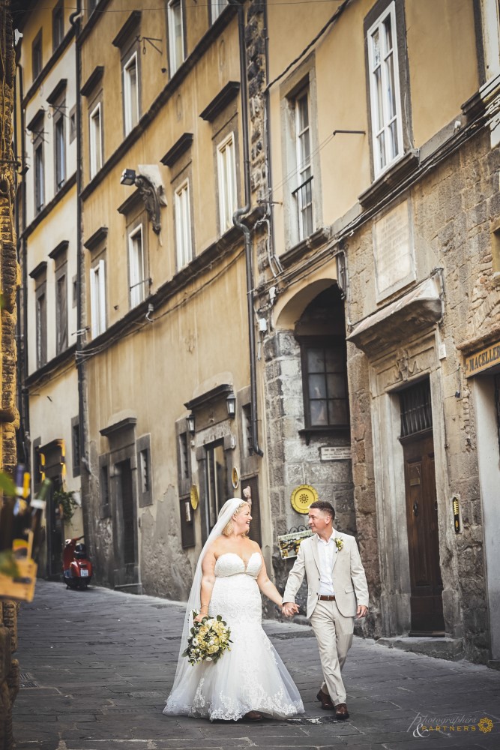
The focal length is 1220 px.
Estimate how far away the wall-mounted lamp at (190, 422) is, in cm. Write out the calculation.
Endpoints: (190, 412), (193, 435)
Real size: about 36.5 cm
Apparent size = sqrt((193 - 190)^2 + (435 - 412)^2) = 23 px
Distance = focal length * real size / apparent size = 1220 * 36.5 / 23 = 1936.1 cm
